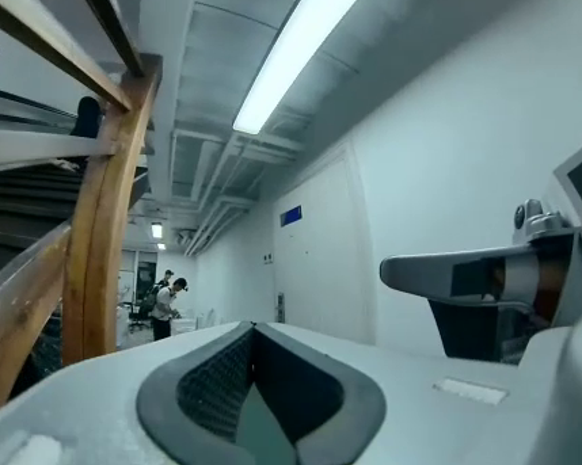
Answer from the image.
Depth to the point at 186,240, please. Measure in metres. 3.596 m
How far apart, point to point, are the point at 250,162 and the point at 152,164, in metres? 1.029 m
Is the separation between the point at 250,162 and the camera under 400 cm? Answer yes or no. yes
